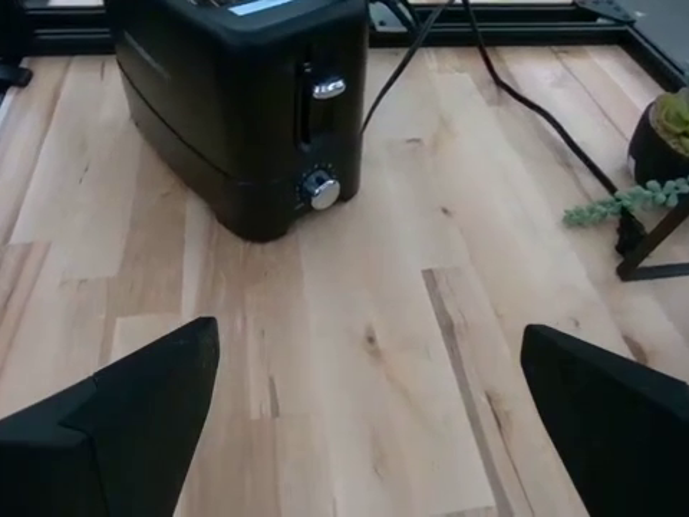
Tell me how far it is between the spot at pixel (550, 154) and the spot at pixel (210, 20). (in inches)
13.6 inches

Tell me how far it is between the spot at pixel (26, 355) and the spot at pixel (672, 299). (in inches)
18.2 inches

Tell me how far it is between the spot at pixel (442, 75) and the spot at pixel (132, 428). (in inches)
21.3 inches

